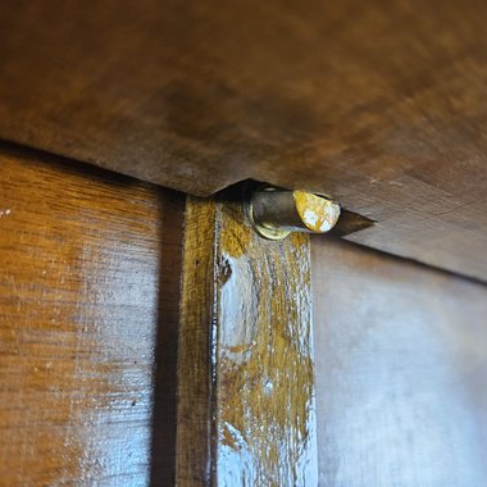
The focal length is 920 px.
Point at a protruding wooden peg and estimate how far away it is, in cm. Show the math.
Pixel: (290, 212)
Edges: (246, 210), (338, 214)
Span in the image = sqrt((338 - 246)^2 + (214 - 210)^2) = 92 px
Real span ≈ 1.6 cm
Distance from the camera = focal length * real span / span in the image = 920 * 1.6 / 92 = 16.0 cm
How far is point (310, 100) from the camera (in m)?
0.13
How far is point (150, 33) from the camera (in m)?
0.12
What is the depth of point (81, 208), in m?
0.15
